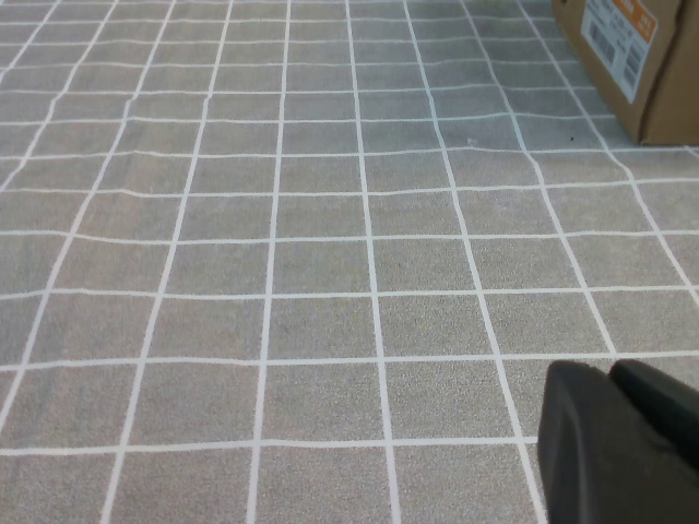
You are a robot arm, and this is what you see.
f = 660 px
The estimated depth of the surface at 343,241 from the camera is 333 millimeters.
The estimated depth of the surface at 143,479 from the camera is 238 millimeters.
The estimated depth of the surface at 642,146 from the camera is 393 millimeters.
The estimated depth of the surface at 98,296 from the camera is 306 millimeters.
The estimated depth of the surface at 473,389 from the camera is 265 millimeters.
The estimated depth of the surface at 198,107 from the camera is 433 millimeters.
